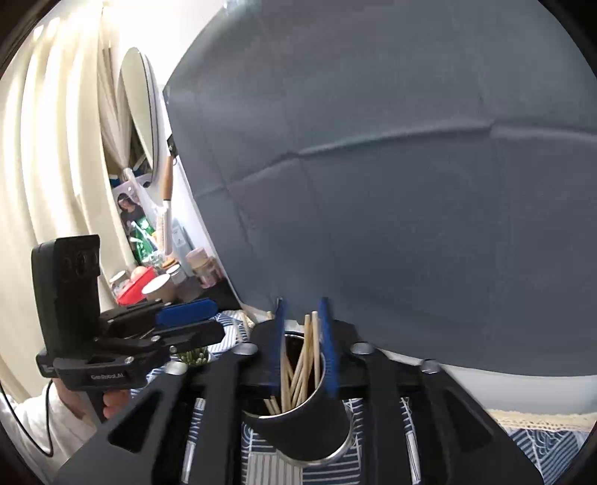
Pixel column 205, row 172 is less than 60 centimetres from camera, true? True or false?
True
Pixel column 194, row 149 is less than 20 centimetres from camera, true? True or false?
False
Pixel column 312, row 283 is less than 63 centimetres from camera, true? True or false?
True
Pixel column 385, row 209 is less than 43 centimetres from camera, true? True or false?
True
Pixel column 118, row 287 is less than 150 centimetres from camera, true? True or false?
True
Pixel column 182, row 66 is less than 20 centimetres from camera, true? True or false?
False
